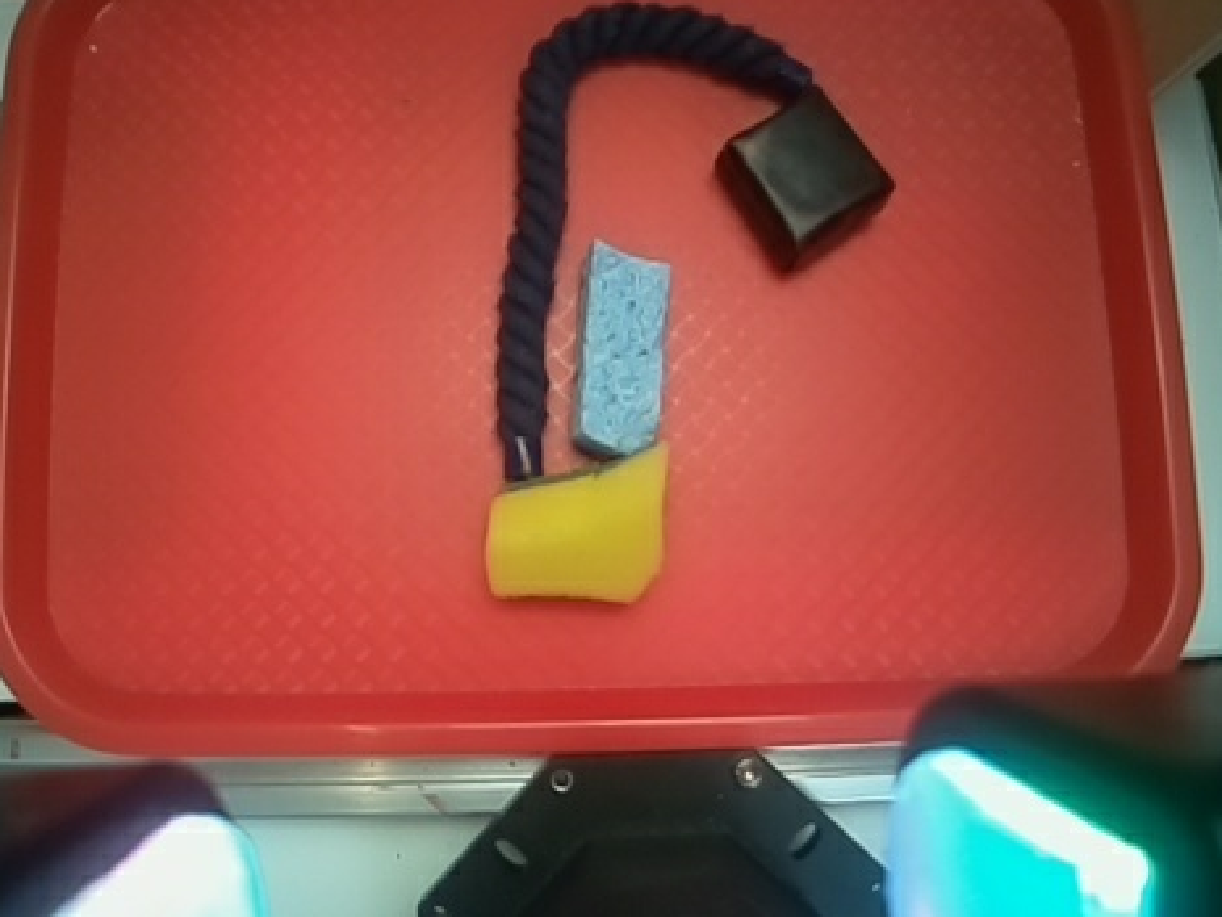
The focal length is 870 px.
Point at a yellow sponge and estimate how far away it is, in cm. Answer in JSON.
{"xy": [576, 526], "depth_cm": 28.8}
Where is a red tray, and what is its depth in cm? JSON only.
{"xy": [261, 337], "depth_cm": 30.3}
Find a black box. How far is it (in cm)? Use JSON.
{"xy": [800, 174], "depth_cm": 29.3}
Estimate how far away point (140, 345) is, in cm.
30.2
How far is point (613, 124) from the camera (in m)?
0.313
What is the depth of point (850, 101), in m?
0.316
